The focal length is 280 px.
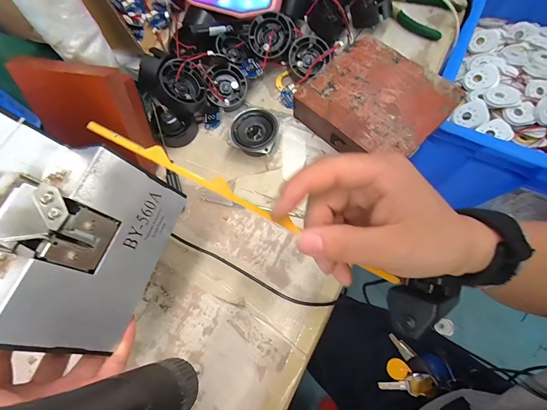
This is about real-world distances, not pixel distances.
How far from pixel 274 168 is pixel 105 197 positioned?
0.198 m

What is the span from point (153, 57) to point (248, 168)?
0.178 metres

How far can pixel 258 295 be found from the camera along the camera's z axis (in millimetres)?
292

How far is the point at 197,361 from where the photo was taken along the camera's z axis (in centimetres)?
27.3

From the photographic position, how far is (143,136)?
0.986ft

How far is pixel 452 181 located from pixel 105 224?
0.481 meters

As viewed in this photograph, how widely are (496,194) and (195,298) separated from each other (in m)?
0.455

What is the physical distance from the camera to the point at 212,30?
36.5cm

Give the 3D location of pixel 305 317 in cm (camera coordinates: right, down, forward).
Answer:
(3.2, 11.1, 28.2)

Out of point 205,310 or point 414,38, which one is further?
point 414,38

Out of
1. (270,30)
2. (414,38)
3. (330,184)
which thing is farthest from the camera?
(414,38)

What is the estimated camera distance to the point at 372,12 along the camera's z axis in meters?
0.399

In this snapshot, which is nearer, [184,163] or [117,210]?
[117,210]

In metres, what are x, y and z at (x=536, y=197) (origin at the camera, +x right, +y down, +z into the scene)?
(0.391, -0.011, 0.421)

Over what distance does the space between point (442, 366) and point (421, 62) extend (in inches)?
16.79

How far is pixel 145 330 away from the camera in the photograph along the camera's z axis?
285 millimetres

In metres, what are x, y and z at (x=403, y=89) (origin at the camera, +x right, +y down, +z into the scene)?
(0.148, -0.131, 0.323)

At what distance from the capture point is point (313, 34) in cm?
40.7

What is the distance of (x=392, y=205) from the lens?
0.476 ft

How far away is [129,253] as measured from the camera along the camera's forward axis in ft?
0.659

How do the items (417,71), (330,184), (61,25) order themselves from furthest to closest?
(417,71)
(61,25)
(330,184)

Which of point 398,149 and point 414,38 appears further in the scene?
point 414,38

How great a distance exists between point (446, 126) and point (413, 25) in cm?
16.2
